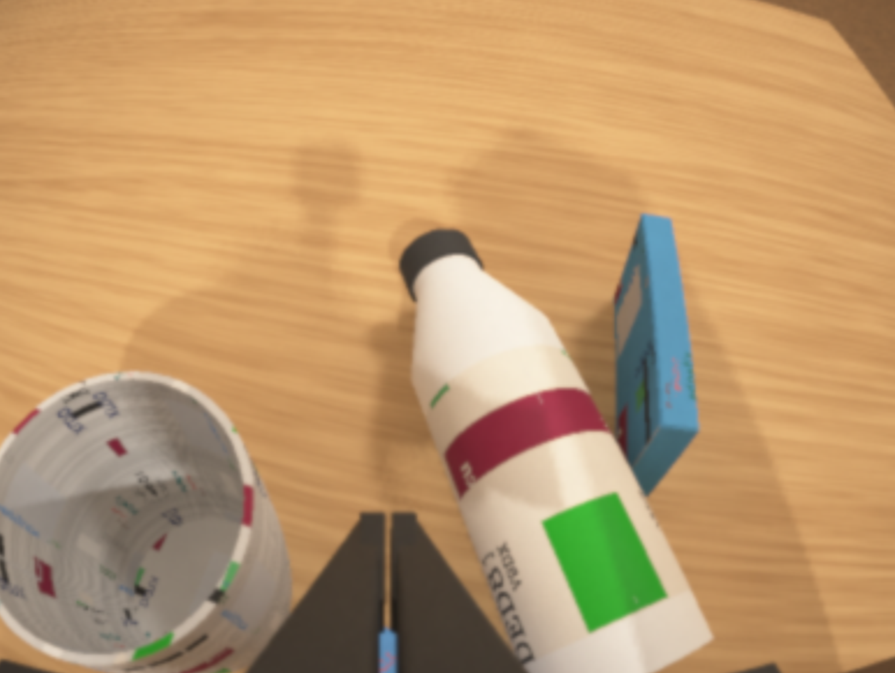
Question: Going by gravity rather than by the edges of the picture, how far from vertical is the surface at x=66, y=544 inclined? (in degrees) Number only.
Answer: 5

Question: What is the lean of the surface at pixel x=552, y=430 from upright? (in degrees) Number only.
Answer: 88

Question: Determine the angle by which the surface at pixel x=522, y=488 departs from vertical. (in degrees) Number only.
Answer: 61

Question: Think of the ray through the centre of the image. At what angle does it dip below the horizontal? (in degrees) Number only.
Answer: 53

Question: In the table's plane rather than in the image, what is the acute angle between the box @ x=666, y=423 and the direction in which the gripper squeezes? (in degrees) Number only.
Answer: 78

